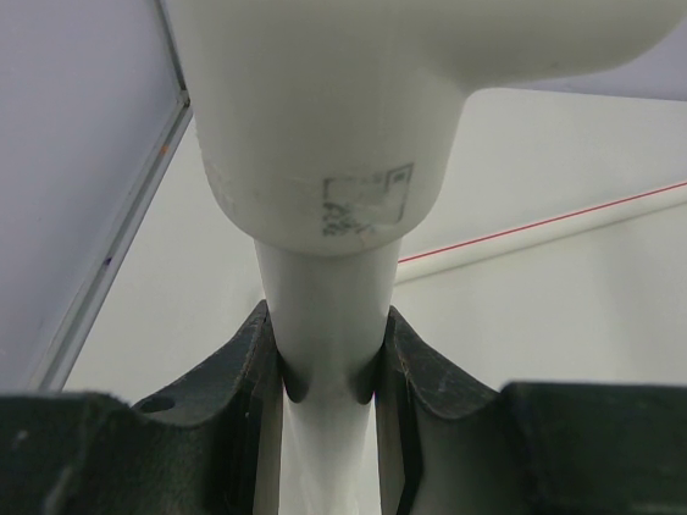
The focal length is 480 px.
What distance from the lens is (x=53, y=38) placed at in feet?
1.390

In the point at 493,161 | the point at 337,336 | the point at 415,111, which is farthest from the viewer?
the point at 493,161

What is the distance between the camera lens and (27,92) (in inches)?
15.79

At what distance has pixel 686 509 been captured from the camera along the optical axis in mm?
30

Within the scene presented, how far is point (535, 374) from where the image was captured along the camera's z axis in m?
0.411

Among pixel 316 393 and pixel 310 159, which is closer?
pixel 310 159

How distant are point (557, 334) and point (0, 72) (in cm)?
51.5

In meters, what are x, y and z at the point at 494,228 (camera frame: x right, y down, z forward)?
(0.159, -0.030, 0.504)

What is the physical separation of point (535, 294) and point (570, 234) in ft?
0.289

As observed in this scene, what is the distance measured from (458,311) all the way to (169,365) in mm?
264

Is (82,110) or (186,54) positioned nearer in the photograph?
(186,54)

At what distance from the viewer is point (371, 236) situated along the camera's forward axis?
0.076 m

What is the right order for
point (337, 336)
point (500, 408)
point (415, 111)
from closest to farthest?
point (500, 408) → point (415, 111) → point (337, 336)

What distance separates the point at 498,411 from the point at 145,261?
49.0 cm

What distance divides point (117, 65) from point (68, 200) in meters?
0.167

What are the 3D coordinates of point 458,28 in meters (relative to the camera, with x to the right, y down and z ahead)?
(0.013, -0.025, 0.053)

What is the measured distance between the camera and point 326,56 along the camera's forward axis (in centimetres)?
5.4

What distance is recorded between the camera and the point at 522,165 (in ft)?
1.837

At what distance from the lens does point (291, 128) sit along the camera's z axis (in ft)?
0.199

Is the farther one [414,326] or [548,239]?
[548,239]

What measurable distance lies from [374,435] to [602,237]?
314 millimetres

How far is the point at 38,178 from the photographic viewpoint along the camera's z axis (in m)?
0.427

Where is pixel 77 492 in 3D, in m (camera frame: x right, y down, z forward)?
(-0.019, 0.017, 0.033)
